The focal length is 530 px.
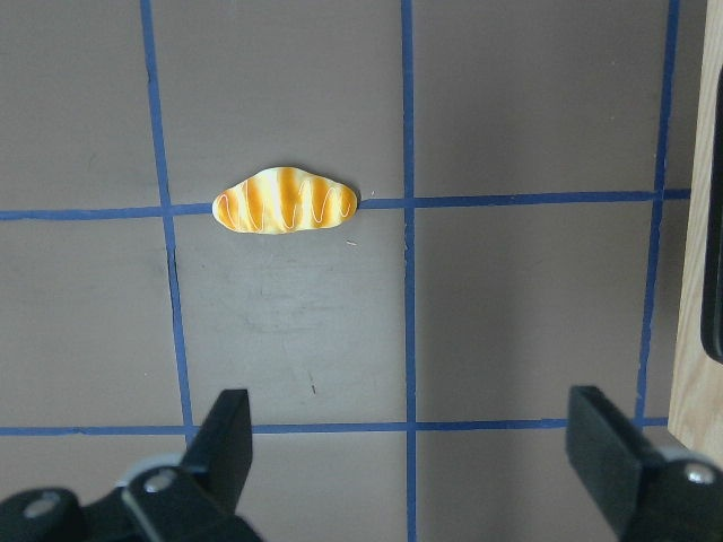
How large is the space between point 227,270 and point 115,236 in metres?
0.116

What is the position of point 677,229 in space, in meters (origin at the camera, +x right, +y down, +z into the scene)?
(0.300, -0.039, 0.516)

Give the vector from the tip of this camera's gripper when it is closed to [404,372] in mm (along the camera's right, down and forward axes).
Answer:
(24, 69, 393)

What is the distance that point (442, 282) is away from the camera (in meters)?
0.532

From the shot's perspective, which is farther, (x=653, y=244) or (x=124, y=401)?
(x=124, y=401)

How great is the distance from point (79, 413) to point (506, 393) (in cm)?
45.9

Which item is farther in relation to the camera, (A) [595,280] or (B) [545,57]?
(A) [595,280]

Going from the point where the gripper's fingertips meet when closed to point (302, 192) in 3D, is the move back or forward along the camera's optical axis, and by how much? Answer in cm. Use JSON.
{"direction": "forward", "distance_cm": 33.3}

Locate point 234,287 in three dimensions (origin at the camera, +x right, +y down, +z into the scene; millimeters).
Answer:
(-139, 18, 537)

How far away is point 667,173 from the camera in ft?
1.654

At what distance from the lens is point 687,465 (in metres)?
0.104

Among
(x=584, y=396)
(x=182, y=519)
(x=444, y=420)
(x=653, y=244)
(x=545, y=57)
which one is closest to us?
(x=182, y=519)

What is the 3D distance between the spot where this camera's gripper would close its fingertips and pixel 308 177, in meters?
0.364

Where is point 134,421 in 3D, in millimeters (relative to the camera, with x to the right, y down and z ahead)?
(-255, 165, 571)

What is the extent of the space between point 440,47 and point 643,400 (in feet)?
1.354

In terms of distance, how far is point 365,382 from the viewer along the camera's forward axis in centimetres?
55.6

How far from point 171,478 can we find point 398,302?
44.3cm

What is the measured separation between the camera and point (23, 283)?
54.2 cm

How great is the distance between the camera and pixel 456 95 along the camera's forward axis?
494 mm

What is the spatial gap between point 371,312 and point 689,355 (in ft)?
0.919

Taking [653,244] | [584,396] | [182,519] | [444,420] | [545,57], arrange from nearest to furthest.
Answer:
[182,519] → [584,396] → [545,57] → [653,244] → [444,420]

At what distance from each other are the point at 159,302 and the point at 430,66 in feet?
1.165

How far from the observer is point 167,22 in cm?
48.6

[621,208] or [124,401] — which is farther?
[124,401]

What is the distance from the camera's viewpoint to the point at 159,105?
1.646 feet

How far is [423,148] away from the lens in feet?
1.655

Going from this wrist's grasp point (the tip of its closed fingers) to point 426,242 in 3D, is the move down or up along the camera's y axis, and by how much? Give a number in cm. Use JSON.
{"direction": "up", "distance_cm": 6.6}
